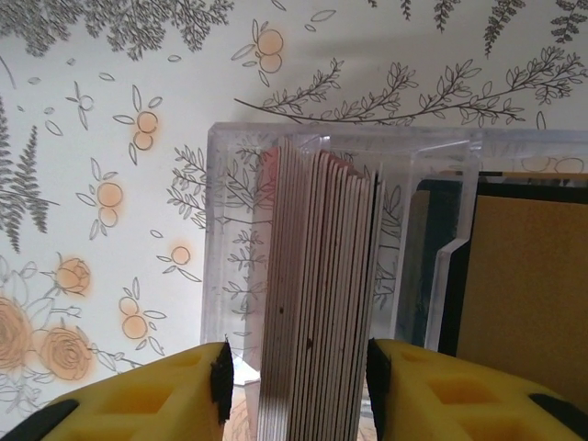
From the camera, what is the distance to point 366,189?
0.071 m

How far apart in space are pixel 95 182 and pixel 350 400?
14.4cm

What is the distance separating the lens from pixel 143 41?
14.9 centimetres

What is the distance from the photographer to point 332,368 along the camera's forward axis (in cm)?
7.6

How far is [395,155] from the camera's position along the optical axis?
0.433 ft

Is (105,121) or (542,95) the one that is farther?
(105,121)

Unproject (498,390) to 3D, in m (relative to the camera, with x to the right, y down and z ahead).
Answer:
(0.036, 0.031, 0.064)

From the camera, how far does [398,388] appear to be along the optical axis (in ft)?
0.229

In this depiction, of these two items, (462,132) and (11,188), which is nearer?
(462,132)

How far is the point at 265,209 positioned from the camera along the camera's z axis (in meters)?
0.145

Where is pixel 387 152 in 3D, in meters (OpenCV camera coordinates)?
(0.033, -0.025, 0.132)

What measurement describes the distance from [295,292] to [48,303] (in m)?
0.156

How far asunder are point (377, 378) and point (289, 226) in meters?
0.042

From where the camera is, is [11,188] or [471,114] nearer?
[471,114]

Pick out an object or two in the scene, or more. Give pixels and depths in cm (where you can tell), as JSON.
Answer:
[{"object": "tan-gold card", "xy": [524, 294]}, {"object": "rack", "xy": [231, 231], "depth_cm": 14.9}]

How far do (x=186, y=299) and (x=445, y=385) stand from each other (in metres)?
0.116

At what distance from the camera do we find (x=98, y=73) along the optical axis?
0.509 ft

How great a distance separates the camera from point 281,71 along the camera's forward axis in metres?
0.139
